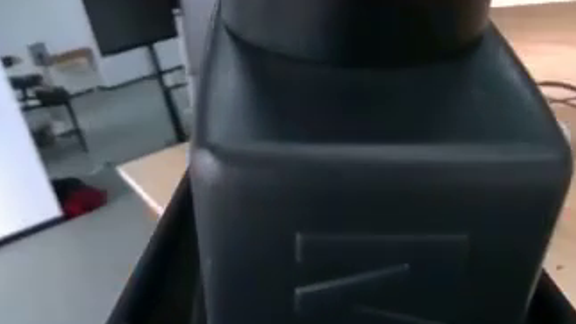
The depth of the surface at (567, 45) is 76.9 cm.
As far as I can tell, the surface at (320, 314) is 6.2 cm from the camera.
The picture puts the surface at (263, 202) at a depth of 5.5 cm.
